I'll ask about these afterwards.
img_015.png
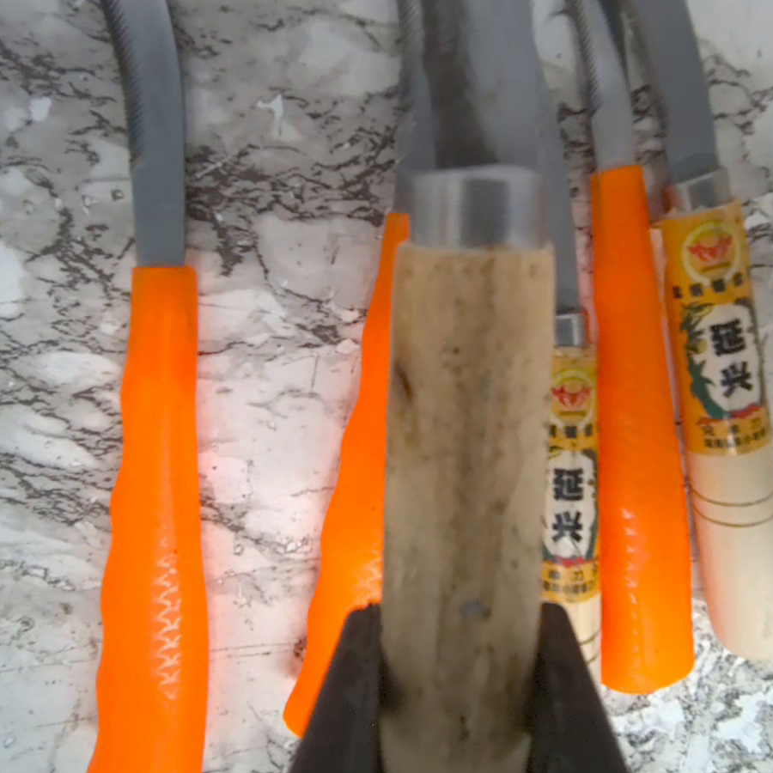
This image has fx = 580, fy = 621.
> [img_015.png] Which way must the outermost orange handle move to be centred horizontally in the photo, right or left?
left
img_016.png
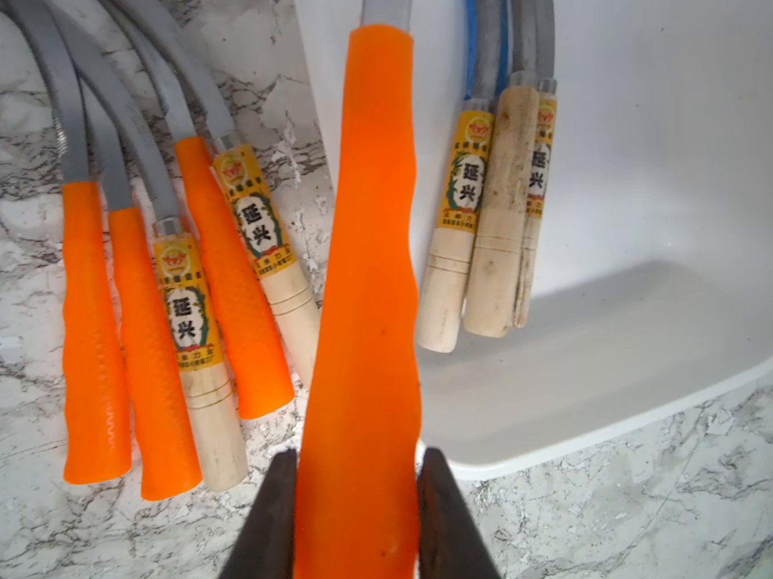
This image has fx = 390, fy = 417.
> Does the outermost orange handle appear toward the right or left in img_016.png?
left
